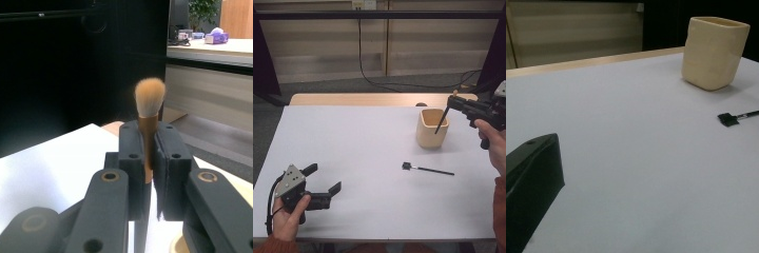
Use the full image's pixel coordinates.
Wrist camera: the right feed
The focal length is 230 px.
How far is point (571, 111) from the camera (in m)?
0.309
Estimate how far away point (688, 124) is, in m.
0.309
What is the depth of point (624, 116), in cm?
31.2
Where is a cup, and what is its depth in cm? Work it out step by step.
Location: (714, 52)
Edge pixels: (684, 48), (740, 59)
Apparent size = √((740 − 684)² + (59 − 48)²) = 57 px
True size ≈ 9.9 cm
Depth = focal length × true size / apparent size = 230 × 9.9 / 57 = 39.9 cm
